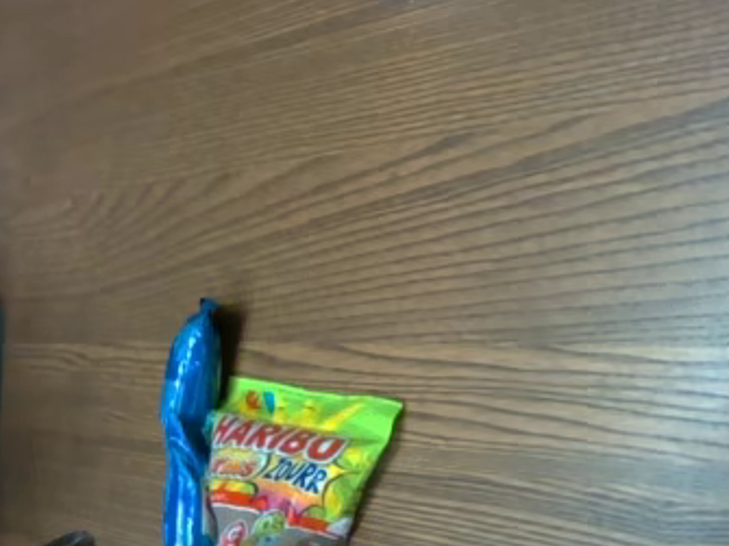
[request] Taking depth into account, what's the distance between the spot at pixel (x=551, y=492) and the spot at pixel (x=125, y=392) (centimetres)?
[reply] Around 34.5 cm.
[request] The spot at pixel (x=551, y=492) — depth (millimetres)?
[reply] Around 345 mm.
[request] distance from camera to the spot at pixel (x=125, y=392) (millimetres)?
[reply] Around 553 mm.
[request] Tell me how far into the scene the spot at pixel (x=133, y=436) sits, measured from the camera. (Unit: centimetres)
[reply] Around 54.1 cm.
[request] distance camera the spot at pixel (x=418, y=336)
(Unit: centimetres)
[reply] Around 40.5 cm.
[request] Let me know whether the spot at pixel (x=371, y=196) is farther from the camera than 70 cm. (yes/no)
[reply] No.
